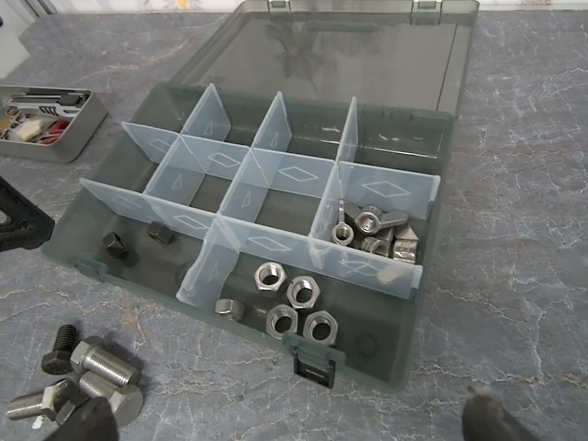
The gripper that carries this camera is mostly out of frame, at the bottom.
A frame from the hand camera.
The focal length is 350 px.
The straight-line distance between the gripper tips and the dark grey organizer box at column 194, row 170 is 10.9 inches.
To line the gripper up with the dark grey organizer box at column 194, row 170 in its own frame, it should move 3.5 inches left and 1.0 inches down.
